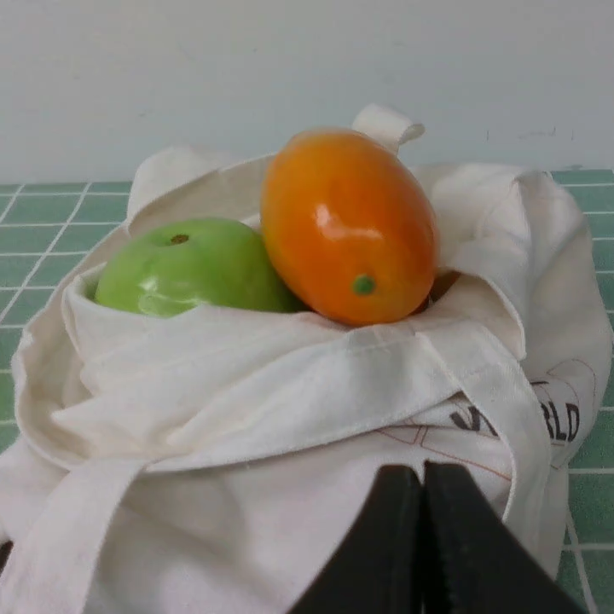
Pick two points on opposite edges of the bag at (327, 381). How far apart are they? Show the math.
True size: about 22.4 cm
Edge pixels: (14, 381), (606, 381)
Size in the image = 606 - 14 = 592 px
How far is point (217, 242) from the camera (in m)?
0.28
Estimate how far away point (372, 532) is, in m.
0.09
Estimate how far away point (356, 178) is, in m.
0.25
